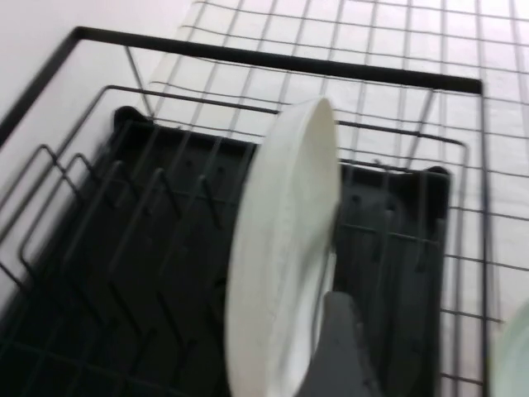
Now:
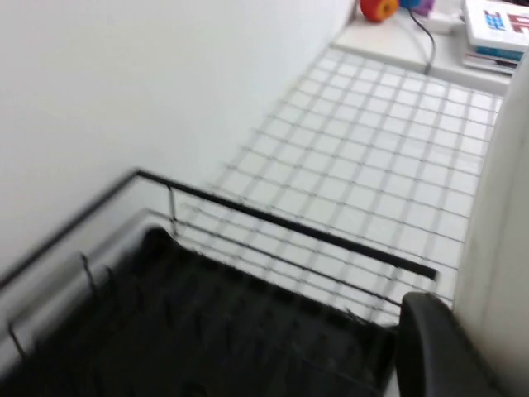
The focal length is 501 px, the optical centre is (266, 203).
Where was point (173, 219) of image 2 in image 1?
[143, 91]
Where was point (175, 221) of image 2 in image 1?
[146, 93]
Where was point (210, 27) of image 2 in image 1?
out of view
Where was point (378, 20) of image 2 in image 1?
out of view
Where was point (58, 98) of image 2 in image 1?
out of view
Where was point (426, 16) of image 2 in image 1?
out of view
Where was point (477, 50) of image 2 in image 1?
out of view
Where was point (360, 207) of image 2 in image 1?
[354, 44]
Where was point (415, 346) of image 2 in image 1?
on the gripper
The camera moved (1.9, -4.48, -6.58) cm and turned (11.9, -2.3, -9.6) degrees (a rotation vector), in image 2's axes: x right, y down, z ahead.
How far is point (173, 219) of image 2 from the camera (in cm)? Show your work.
Same point in image 1: (143, 91)
Lens distortion: small
With the camera's turn undone = (143, 91) rotated by (-11.9, 2.3, 9.6) degrees = (178, 180)
Shift in y = 180 - 219 = -39 px
Pixels from centre = 180 - 203 = -23 px
Depth = (focal length * move down - pixels from centre * move ahead) / shift = (501 * (-4.48) - (-23) * (-6.58)) / (-39) = (-2244.48 - 151.34) / (-39) = -2395.82 / (-39) = 61.4 cm
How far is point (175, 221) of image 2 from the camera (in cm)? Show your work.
Same point in image 1: (146, 93)
Lens distortion: small
With the camera's turn undone = (146, 93) rotated by (-11.9, 2.3, 9.6) degrees = (181, 183)
Shift in y = 183 - 221 = -38 px
Pixels from centre = 183 - 203 = -20 px
Depth = (focal length * move down - pixels from centre * move ahead) / shift = (501 * (-4.48) - (-20) * (-6.58)) / (-38) = (-2244.48 - 131.6) / (-38) = -2376.08 / (-38) = 62.5 cm
